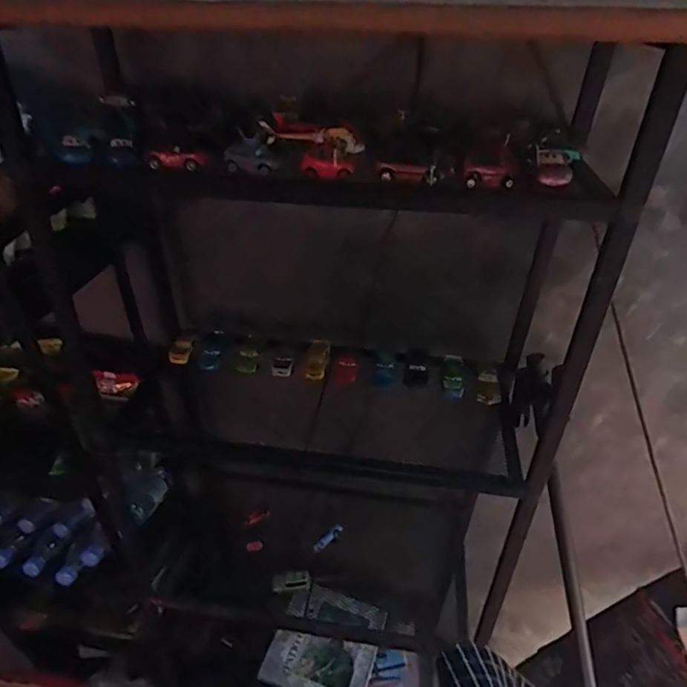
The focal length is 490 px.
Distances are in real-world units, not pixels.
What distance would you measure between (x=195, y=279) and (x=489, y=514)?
2.496 feet

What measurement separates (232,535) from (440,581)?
19.49 inches

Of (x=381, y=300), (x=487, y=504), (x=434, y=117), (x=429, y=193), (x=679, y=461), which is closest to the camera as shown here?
(x=429, y=193)

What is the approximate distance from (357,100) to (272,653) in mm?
1145

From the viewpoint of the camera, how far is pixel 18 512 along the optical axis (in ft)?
2.915

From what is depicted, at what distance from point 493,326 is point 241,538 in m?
0.744

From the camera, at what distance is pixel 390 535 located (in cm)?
113.5

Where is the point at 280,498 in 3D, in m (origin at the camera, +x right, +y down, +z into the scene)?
(-0.144, 0.356, 1.119)

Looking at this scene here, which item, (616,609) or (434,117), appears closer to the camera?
(434,117)

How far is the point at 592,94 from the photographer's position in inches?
21.27

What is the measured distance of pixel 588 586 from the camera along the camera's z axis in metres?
1.118

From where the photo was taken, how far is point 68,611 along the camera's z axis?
1.105 meters

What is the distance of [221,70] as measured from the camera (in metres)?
0.592

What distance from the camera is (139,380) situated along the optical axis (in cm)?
84.3

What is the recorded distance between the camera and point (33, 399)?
0.820 m

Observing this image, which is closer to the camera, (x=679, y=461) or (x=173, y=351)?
(x=173, y=351)

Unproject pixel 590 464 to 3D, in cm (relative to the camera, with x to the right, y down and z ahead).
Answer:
(47.1, 23.1, 92.6)

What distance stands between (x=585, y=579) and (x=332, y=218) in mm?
1007

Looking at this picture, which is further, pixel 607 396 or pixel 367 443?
pixel 367 443

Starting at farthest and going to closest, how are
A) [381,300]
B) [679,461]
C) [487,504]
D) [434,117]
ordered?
1. [487,504]
2. [679,461]
3. [381,300]
4. [434,117]

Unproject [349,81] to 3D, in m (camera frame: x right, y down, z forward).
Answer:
(0.006, -0.303, 0.564)

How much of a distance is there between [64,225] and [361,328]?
453 millimetres

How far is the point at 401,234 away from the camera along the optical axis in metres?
0.698
